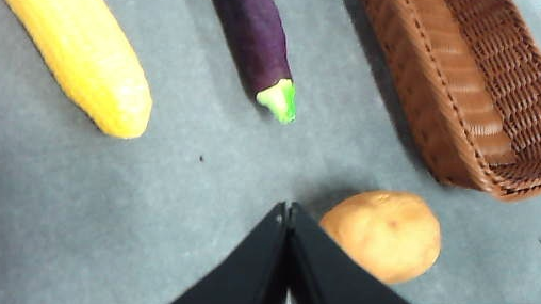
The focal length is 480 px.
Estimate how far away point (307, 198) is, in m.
0.33
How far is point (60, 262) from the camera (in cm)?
22.8
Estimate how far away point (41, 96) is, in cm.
25.7
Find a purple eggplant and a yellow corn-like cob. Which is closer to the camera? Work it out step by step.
Purple eggplant: pixel (248, 10), depth ≈ 32.9 cm
Yellow corn-like cob: pixel (66, 26), depth ≈ 24.7 cm
Comparison: 24.7 < 32.9
Closer: yellow corn-like cob
